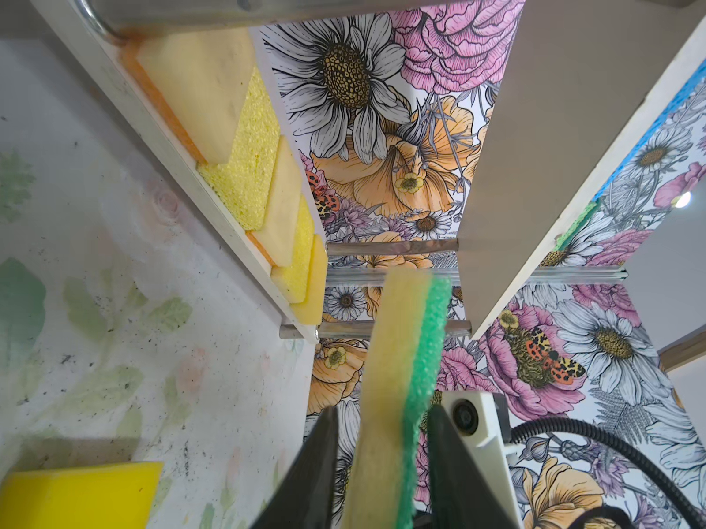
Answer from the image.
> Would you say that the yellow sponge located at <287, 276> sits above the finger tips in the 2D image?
Yes.
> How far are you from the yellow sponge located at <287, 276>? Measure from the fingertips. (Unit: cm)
26.5 centimetres.
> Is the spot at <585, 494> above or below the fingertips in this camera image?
Below.
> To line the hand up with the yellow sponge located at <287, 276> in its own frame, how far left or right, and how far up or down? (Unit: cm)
Left 11.1 centimetres / down 8.2 centimetres.
